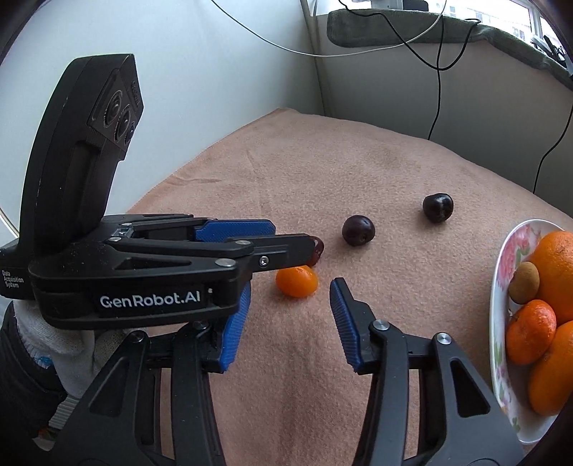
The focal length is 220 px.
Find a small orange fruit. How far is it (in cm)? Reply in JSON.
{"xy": [297, 282], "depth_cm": 13.9}
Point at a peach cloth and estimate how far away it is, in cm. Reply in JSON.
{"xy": [289, 402], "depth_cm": 10.0}
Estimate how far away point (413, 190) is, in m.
0.186
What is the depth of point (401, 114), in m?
0.347
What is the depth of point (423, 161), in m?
0.209
